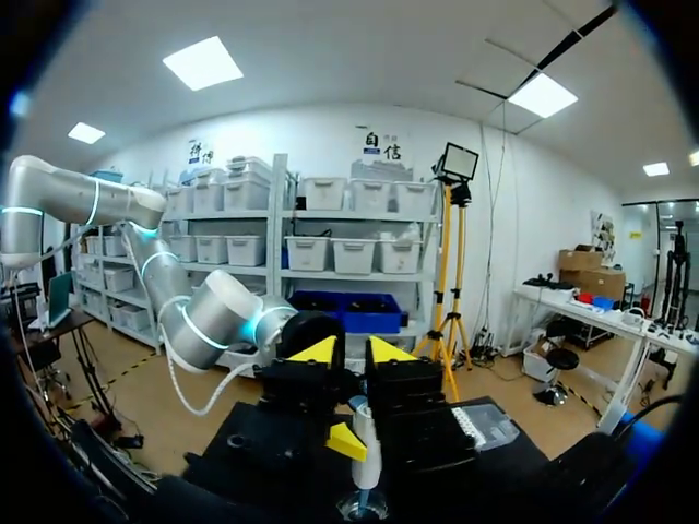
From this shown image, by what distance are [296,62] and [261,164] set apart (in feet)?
3.107

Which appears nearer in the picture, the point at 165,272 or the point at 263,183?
the point at 165,272

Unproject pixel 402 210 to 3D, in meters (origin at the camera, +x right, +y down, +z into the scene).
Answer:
(0.341, -0.317, 1.595)

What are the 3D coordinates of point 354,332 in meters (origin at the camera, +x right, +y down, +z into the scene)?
(0.000, 0.540, 1.541)

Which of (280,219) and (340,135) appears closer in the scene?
(280,219)

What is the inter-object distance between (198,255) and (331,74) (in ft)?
6.370

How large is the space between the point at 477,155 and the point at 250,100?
222.8 cm

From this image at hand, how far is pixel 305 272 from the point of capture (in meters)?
1.550

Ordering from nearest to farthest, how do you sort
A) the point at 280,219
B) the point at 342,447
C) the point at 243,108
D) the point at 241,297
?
the point at 342,447 → the point at 241,297 → the point at 280,219 → the point at 243,108

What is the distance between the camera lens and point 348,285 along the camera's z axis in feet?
6.985

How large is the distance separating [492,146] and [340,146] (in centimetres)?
173.3

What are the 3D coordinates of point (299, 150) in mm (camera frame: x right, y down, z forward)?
(-531, -1020, 2045)

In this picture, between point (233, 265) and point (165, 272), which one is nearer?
point (165, 272)

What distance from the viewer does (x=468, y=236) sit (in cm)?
213.8

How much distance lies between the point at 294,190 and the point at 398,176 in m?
0.965

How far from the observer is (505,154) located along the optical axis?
6.931 feet

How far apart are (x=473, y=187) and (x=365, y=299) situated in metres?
1.598

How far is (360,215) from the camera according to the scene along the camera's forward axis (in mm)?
1539

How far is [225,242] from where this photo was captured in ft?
5.486

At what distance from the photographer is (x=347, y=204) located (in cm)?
176.4

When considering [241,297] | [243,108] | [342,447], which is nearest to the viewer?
[342,447]

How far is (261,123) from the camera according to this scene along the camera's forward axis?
6.625ft

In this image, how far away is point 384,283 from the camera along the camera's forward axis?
2.119 meters
